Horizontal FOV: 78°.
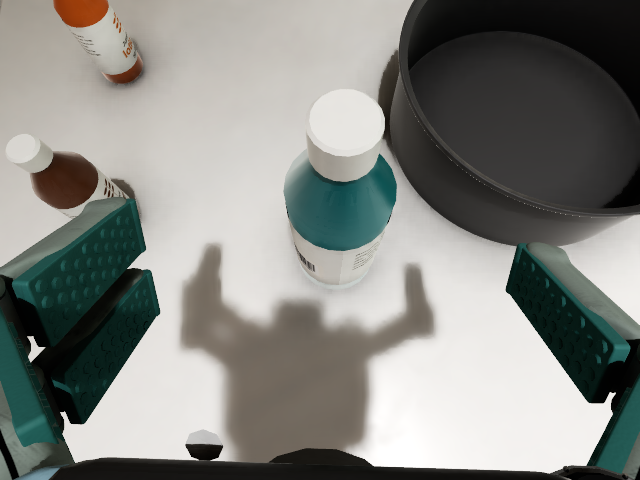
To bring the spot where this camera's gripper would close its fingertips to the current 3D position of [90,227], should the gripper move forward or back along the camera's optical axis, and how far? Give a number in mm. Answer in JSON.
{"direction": "back", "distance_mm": 28}

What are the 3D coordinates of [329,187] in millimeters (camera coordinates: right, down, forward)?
(4, -21, 155)

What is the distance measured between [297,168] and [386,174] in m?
0.038

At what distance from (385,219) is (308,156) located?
0.048 meters

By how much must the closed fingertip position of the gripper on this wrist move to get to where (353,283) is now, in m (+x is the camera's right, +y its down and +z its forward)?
(0.020, 0.022, 0.133)

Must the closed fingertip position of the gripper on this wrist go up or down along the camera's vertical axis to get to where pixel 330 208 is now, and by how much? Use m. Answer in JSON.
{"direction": "up", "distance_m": 0.020}

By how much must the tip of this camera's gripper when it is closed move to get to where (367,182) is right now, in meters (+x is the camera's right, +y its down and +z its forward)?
(0.016, -0.030, 0.024)

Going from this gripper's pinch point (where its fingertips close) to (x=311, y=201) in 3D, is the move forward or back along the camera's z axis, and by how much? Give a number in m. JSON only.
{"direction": "forward", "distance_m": 0.031}

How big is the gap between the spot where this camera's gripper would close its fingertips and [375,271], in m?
0.152

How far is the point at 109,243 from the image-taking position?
10.9cm

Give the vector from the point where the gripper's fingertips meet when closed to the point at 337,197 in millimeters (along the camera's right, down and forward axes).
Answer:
(4, -24, 24)

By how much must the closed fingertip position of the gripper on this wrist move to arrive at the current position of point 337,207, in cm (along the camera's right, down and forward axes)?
(0.4, -2.1, 2.8)

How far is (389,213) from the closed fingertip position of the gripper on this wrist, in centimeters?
5.5

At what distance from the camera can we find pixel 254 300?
10.79 inches

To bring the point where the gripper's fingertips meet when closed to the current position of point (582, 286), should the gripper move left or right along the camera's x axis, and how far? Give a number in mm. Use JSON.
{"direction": "right", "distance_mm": 66}

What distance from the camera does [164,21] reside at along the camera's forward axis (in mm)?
358

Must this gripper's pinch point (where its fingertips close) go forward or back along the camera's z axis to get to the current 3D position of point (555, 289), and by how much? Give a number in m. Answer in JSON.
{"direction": "back", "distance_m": 0.026}

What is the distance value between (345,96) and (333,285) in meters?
0.146

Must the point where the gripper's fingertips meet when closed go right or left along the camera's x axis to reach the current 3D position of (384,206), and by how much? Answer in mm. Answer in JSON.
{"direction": "right", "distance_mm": 25}

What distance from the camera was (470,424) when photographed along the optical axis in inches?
9.72
